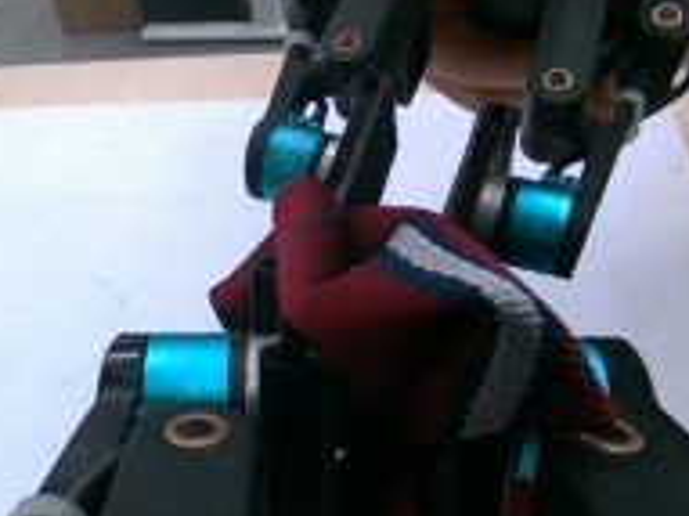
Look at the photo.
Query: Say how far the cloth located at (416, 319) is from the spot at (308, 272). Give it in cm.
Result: around 1.6cm
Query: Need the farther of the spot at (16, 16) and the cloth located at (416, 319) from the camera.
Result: the spot at (16, 16)
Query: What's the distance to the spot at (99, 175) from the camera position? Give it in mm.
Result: around 501mm
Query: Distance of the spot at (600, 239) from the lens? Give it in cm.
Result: around 41.7cm
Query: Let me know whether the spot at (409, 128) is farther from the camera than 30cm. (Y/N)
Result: Y
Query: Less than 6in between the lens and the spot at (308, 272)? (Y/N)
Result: Y
